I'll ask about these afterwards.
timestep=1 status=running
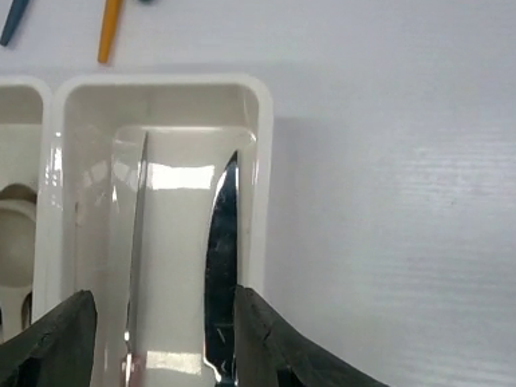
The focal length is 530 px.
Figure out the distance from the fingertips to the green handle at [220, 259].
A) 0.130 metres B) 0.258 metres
A

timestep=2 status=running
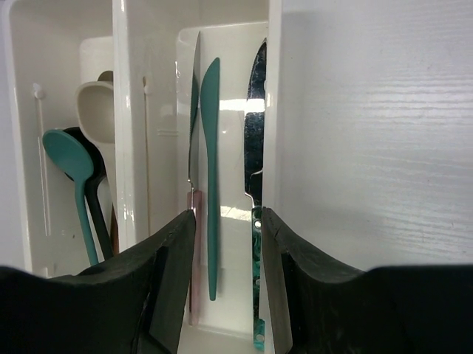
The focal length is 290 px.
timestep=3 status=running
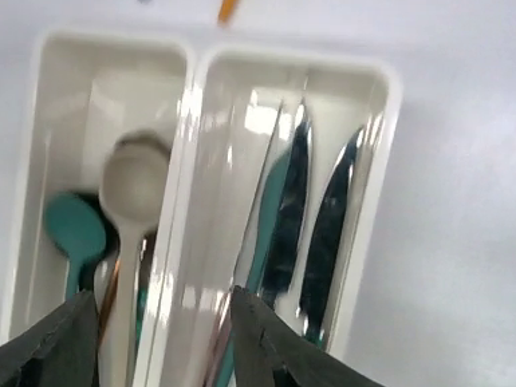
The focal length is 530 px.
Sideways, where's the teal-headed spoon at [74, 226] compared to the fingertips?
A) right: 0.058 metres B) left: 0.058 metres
B

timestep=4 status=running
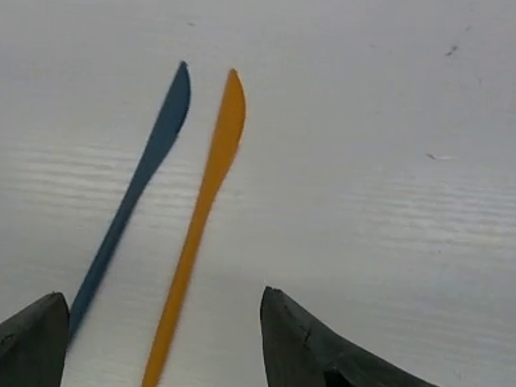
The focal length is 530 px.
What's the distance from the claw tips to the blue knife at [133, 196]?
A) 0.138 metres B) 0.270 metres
A

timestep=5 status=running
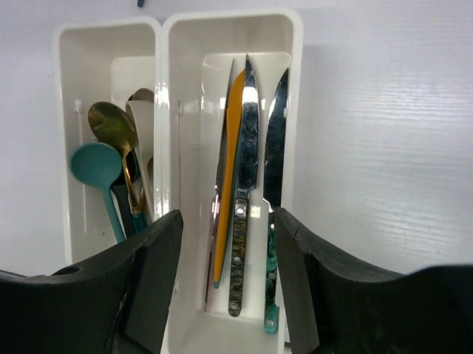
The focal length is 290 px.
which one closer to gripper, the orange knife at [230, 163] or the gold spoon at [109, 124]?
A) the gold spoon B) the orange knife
B

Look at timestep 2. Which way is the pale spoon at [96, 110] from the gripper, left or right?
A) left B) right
A

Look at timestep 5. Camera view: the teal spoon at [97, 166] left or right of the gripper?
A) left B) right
A

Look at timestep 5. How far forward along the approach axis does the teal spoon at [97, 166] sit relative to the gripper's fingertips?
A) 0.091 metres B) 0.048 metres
A

